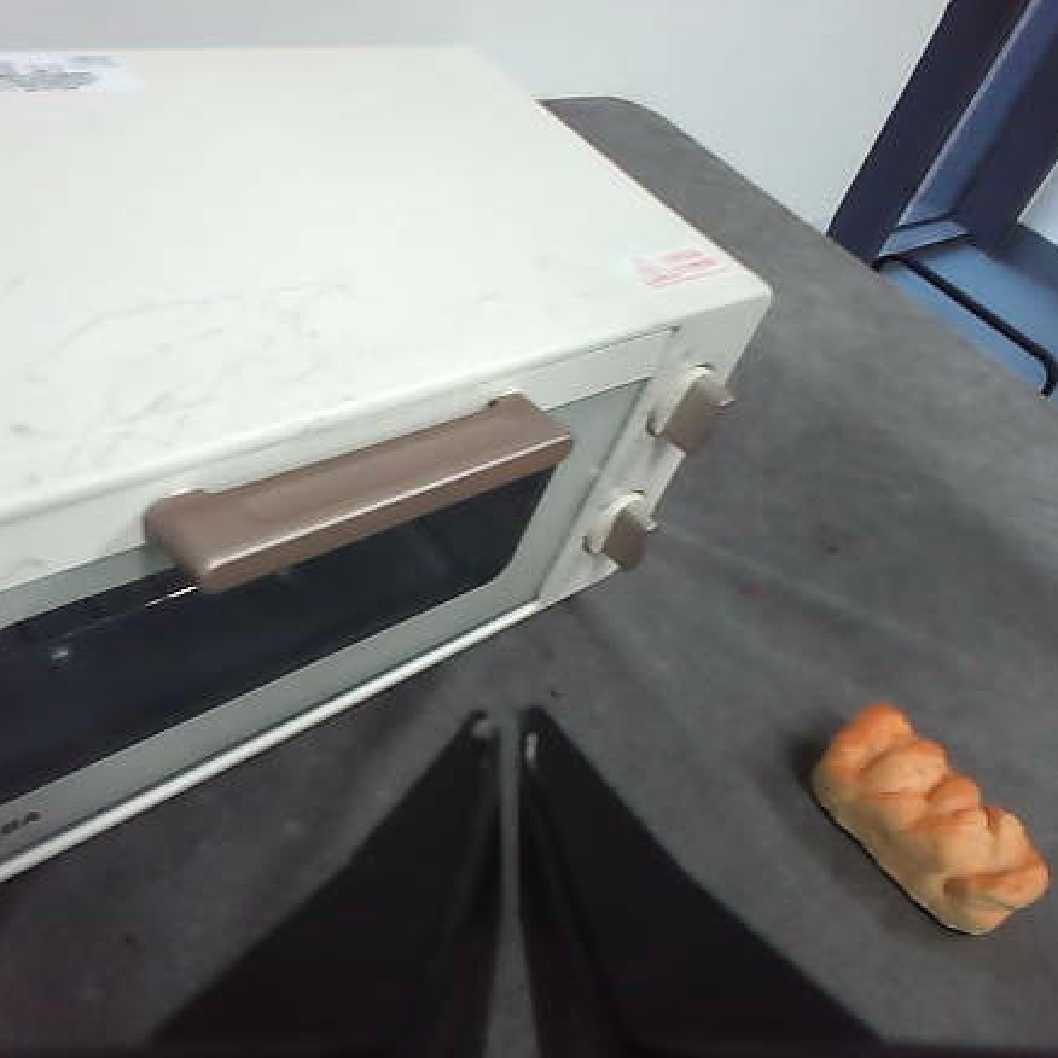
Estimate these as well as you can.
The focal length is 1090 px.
Measured from the camera, the bread at pixel (962, 858) is 47.3 centimeters away.
The estimated width of the bread at pixel (962, 858) is 5.7 centimeters.
The handle at pixel (233, 537) lies at roughly 27.6 centimeters from the camera.
